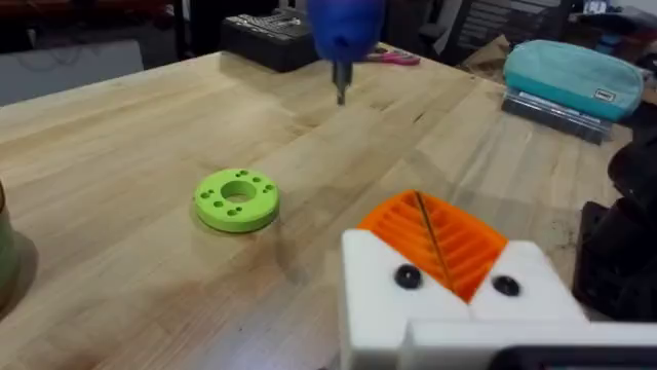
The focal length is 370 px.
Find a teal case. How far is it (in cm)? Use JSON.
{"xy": [578, 77], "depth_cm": 69.7}
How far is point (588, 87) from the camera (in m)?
0.69
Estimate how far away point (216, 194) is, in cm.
39.1
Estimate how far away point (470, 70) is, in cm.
146.1
